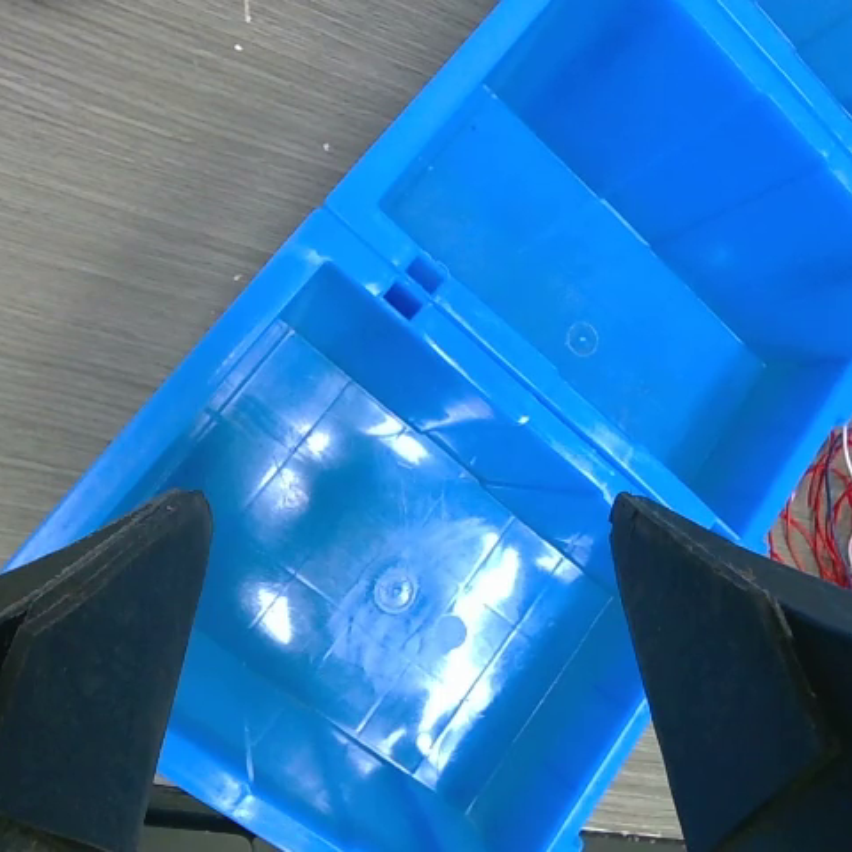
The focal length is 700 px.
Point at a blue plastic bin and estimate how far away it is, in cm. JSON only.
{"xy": [625, 261], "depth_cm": 35.1}
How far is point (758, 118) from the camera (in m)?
0.25
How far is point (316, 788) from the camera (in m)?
0.22
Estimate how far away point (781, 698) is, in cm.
8.2
